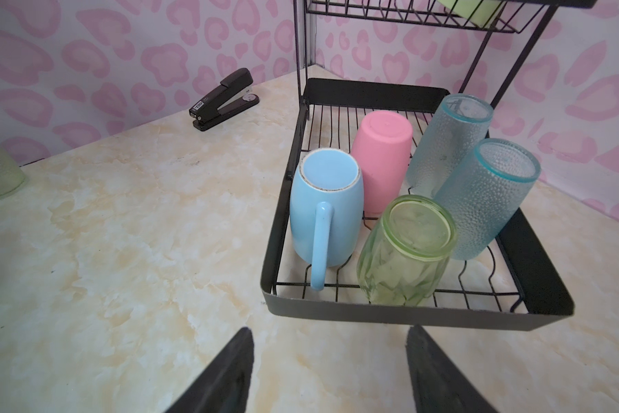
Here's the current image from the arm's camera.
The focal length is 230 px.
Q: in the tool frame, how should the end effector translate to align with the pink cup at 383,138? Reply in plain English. 2.4 in right and 1.5 in up in the gripper's own frame.
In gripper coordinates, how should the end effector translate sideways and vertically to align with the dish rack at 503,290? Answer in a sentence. To line the gripper up with the dish rack at 503,290 in its own frame, it should move 8.0 in right and 4.4 in down.
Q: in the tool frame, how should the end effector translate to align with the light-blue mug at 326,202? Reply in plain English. 0.0 in right and 0.1 in up in the gripper's own frame.
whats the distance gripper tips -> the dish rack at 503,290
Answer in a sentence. I'd put it at 10.5 in.
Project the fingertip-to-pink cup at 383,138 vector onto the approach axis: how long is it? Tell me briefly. Estimated 7.3 in.
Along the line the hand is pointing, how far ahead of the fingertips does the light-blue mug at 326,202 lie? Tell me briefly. 4.6 in.
